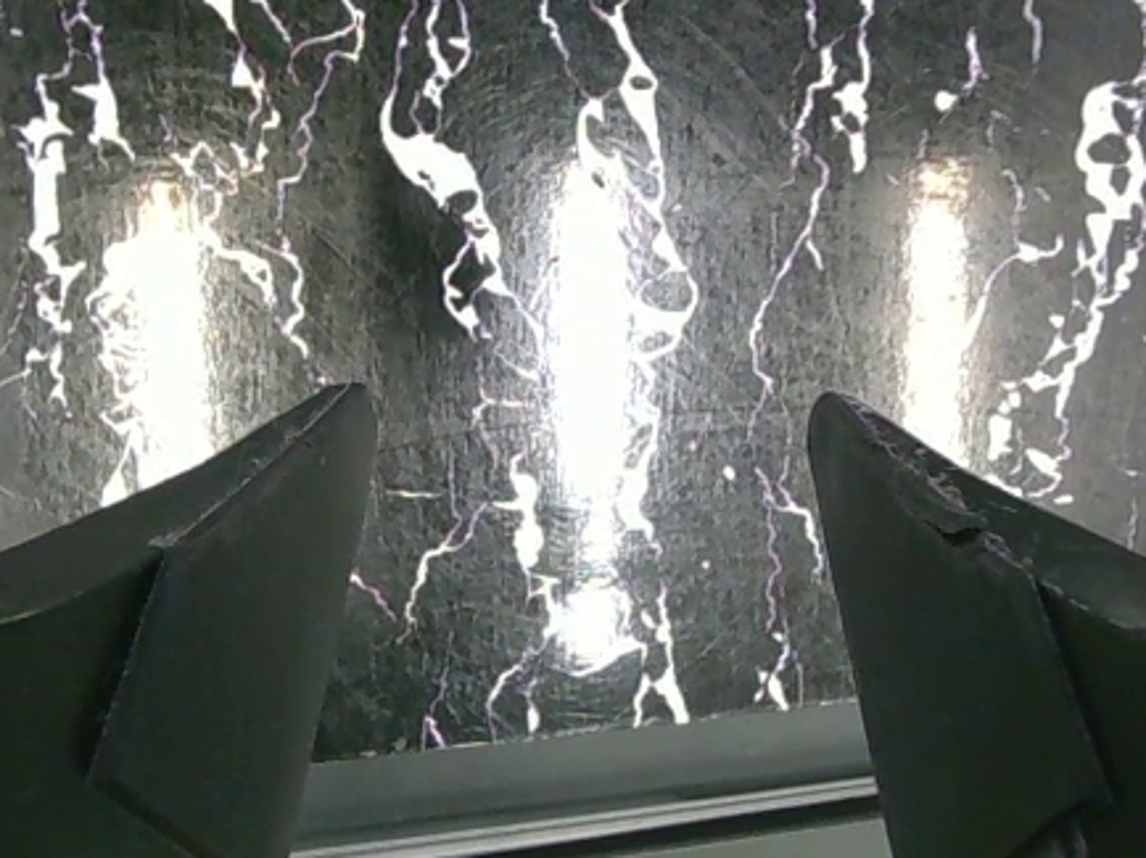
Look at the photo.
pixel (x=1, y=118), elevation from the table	0.00 meters.
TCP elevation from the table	0.15 meters.
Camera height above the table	0.29 meters.
